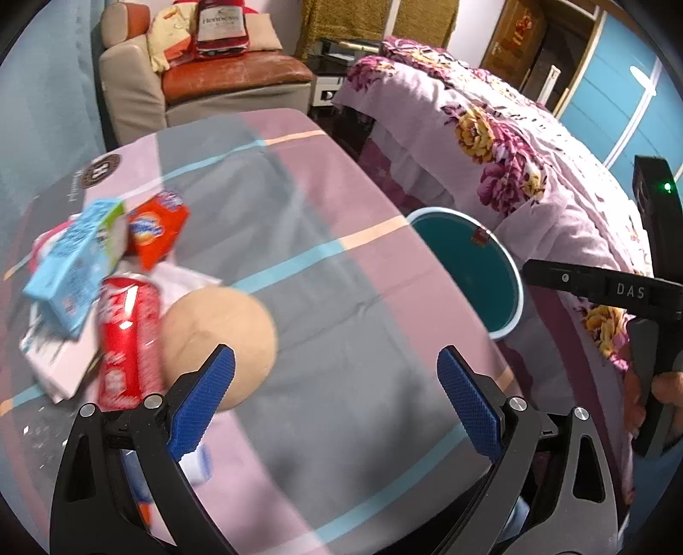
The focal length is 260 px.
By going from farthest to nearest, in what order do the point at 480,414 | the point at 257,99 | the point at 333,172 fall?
the point at 257,99 > the point at 333,172 > the point at 480,414

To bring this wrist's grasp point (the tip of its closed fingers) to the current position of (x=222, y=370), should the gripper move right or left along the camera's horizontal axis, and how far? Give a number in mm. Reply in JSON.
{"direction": "left", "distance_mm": 46}

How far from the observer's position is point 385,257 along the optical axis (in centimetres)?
26.0

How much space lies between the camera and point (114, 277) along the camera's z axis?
131 mm

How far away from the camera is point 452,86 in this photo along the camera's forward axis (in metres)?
0.507

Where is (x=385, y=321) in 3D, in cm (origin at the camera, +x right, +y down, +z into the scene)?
(4.4, 3.8, 22.3)

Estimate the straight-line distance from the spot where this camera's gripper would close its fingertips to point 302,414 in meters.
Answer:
0.080

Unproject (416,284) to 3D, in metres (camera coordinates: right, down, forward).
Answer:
(0.081, 0.006, 0.251)

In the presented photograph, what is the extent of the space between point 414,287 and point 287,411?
0.162 meters

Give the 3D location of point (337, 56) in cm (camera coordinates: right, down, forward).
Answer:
(2.4, -142.3, 124.8)

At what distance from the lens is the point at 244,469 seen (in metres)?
0.142

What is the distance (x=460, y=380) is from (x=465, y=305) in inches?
7.33

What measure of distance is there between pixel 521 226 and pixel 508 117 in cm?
30.9

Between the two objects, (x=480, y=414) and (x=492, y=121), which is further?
(x=492, y=121)

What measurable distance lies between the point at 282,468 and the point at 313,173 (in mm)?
311

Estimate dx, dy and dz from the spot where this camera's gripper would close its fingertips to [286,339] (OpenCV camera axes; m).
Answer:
(-0.037, 0.013, 0.069)

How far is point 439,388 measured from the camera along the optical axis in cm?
19.8

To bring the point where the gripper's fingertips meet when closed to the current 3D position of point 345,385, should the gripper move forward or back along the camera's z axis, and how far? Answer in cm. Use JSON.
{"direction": "forward", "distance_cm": 5.8}

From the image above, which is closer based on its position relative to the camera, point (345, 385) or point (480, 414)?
point (480, 414)

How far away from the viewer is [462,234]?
433mm

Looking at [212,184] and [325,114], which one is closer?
[212,184]

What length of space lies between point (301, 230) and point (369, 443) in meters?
0.203

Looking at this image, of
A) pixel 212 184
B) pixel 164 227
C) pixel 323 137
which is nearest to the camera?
pixel 164 227

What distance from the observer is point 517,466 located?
1.55 inches

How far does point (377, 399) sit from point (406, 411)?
1.08 inches

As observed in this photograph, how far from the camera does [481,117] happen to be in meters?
0.412

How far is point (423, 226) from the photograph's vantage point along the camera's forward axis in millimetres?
414
